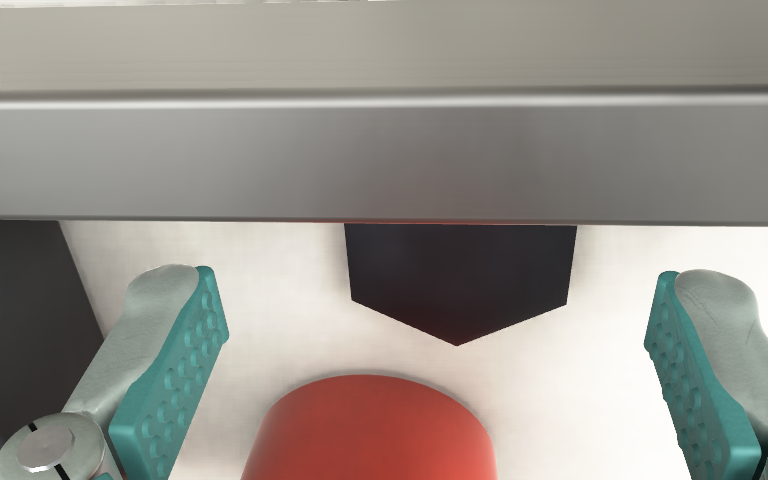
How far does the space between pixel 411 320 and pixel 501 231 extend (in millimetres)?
28

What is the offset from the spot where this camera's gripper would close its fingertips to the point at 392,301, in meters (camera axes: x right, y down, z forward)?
(-0.006, 0.002, 0.019)

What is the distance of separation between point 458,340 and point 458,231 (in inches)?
1.11

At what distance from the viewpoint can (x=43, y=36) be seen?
107 millimetres

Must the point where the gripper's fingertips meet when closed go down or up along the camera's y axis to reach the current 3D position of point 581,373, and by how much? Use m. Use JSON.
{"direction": "down", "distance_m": 0.020}

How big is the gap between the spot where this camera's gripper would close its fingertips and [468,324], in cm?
2.4

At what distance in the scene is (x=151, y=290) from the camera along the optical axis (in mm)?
112

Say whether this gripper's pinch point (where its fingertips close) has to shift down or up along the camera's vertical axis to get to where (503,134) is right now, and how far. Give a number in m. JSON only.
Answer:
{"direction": "up", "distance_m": 0.023}

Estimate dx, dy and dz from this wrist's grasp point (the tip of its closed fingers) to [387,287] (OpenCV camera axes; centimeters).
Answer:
(-0.7, -0.1, 1.7)

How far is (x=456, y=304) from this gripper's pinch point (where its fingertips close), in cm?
1.9

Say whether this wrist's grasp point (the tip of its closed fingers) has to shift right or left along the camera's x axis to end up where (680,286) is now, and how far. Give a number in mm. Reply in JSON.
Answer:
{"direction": "right", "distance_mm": 36}

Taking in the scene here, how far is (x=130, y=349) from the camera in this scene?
0.334ft

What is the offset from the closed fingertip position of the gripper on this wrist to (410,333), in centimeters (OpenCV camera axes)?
(-0.2, 1.0, 3.8)

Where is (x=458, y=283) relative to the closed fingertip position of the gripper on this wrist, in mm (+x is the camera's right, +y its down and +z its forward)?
(6, -2, 14)

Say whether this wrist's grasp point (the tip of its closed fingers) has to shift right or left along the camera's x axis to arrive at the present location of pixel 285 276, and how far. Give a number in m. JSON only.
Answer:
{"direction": "left", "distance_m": 0.028}

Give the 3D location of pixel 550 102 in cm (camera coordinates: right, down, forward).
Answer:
(2.0, -1.6, 8.5)

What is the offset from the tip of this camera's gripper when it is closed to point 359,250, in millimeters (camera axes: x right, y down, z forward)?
(-12, -8, 13)

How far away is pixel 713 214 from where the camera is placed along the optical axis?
92 millimetres

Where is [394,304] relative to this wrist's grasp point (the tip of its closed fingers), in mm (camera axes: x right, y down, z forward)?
(-6, 2, 20)

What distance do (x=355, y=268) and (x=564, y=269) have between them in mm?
39
